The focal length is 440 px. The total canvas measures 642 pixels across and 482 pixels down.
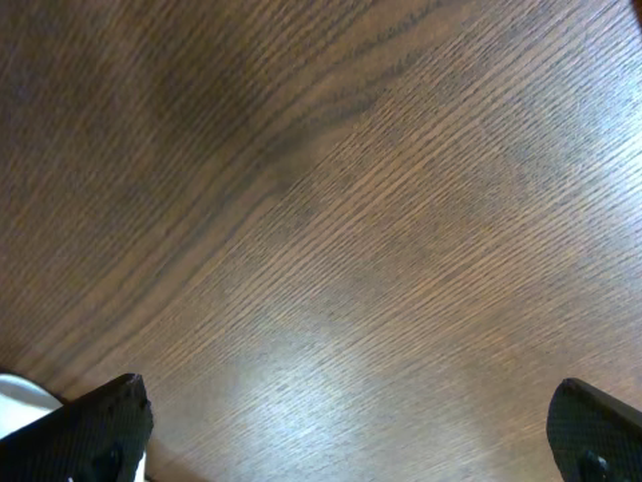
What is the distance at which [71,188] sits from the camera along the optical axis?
0.18 m

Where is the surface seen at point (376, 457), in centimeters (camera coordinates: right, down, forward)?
(3.2, 12.3, 24.5)

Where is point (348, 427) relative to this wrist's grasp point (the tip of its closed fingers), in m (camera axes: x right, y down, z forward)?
(0.009, 0.066, 0.139)

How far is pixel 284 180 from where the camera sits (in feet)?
0.54

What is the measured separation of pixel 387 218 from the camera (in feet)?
0.55

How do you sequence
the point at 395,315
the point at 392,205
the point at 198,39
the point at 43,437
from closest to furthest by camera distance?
the point at 43,437, the point at 198,39, the point at 392,205, the point at 395,315

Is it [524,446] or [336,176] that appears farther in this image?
[524,446]

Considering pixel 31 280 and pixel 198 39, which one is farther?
pixel 31 280

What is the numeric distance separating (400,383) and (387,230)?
0.283 ft

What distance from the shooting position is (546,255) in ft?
0.54

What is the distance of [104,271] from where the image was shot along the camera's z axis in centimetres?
19.8

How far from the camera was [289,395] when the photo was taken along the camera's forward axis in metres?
0.23

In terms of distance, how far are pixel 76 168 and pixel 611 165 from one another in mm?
198

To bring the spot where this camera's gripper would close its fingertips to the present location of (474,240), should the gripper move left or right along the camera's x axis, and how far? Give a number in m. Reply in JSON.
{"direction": "right", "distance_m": 0.054}

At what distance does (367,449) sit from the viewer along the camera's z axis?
0.24 meters

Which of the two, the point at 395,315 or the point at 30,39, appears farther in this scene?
the point at 395,315

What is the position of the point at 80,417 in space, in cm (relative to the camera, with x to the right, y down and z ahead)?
(-4.0, 2.9, 7.5)

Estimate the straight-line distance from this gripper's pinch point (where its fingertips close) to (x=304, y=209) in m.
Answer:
0.09

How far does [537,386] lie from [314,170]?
14.9 centimetres

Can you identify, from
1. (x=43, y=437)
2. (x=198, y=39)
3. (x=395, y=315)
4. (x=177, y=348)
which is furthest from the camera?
(x=177, y=348)

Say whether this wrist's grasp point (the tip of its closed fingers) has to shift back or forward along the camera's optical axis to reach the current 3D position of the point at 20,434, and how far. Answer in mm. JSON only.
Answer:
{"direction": "back", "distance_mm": 26}

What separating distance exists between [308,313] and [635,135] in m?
0.14

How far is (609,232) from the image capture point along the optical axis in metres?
0.16

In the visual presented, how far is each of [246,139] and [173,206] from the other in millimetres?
43

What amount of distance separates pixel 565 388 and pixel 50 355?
9.50 inches

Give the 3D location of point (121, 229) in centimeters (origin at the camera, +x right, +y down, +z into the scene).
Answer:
(-8.3, -0.5, 18.5)

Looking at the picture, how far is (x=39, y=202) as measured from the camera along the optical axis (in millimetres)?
184
